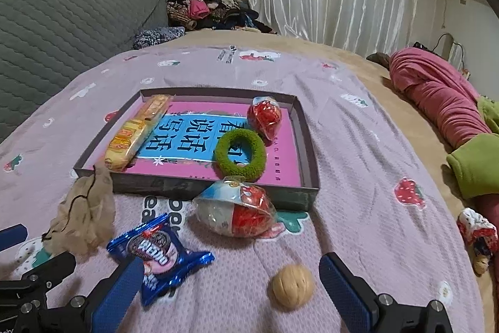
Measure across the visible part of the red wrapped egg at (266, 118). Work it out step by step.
Actual span ≈ 4.9 cm
Edges: (247, 112), (281, 123)
Span in pixels = √((281 − 247)² + (123 − 112)²) = 36 px
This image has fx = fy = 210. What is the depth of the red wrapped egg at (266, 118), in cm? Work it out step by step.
Distance = focal length × actual span ÷ span in pixels = 210 × 4.9 ÷ 36 = 28.6 cm
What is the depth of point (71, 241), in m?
0.148
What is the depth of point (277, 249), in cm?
19.0
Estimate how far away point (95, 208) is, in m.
0.164
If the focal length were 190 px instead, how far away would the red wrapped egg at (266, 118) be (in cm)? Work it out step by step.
Distance = focal length × actual span ÷ span in pixels = 190 × 4.9 ÷ 36 = 25.9 cm
